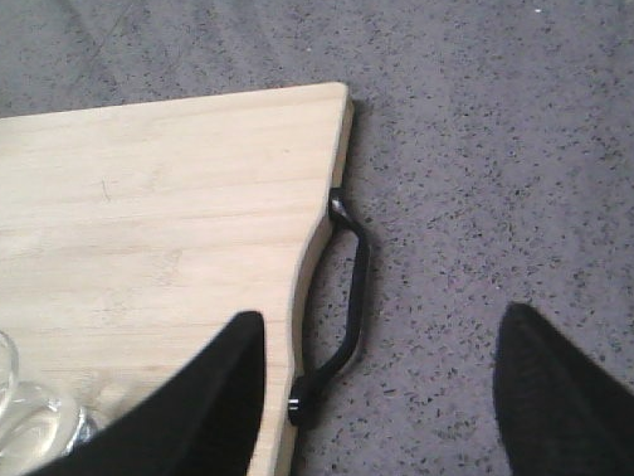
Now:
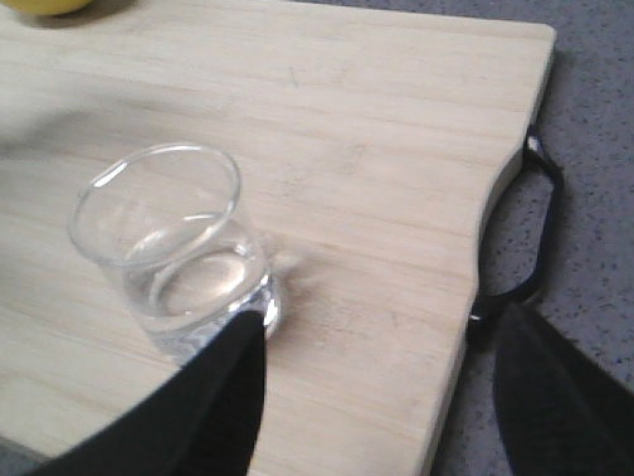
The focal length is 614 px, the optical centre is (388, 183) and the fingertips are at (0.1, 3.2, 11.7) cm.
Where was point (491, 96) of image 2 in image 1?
[293, 168]
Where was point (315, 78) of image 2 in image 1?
[127, 188]
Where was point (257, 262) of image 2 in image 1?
[65, 416]
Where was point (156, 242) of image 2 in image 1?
out of view
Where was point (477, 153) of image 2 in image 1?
[284, 230]
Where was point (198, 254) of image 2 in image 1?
[11, 425]
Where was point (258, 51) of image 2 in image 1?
[69, 170]
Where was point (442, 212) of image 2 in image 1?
[256, 301]
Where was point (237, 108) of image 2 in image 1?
[52, 240]
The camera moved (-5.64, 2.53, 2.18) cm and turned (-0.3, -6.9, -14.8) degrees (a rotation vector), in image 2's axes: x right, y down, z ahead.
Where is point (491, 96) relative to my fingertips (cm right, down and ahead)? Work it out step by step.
In image 1: (293, 168)
Lens distortion: small
Corrected for the turn = (293, 168) rotated by (0.3, 6.9, 14.8) degrees = (374, 151)
Parallax in x = 374 - 491 = -117 px
Pixels from centre = 374 - 388 = -14 px
Depth = (focal length · move right - pixels from centre · move ahead) / parallax = (614 · (-5.64) - (-14) · 2.18) / (-117) = (-3462.96 - (-30.52)) / (-117) = -3432.44 / (-117) = 29.3 cm
Right of the camera = (x - centre x) · depth / focal length = (491 - 388) · 29.3 / 614 = 4.9 cm
Down from the camera = (y - centre y) · depth / focal length = (96 - 183) · 29.3 / 614 = -4.2 cm
Offset = (right, down, depth) - fingertips = (4.9, -4.2, 29.3) - (0.1, 3.2, 11.7) = (4.8, -7.4, 17.6) cm
Between the fingers? no
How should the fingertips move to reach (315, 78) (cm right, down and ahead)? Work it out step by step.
In image 1: (127, 188)
Lens distortion: small
Corrected for the turn = (127, 188) rotated by (0.3, 6.9, 14.8) degrees = (217, 130)
Parallax in x = 217 - 315 = -98 px
Pixels from centre = 217 - 388 = -171 px
Depth = (focal length · move right - pixels from centre · move ahead) / parallax = (614 · (-5.64) - (-171) · 2.18) / (-98) = (-3462.96 - (-372.78)) / (-98) = -3090.18 / (-98) = 31.5 cm
Right of the camera = (x - centre x) · depth / focal length = (315 - 388) · 31.5 / 614 = -3.7 cm
Down from the camera = (y - centre y) · depth / focal length = (78 - 183) · 31.5 / 614 = -5.4 cm
Offset = (right, down, depth) - fingertips = (-3.7, -5.4, 31.5) - (0.1, 3.2, 11.7) = (-3.8, -8.6, 19.8) cm
Between the fingers? no
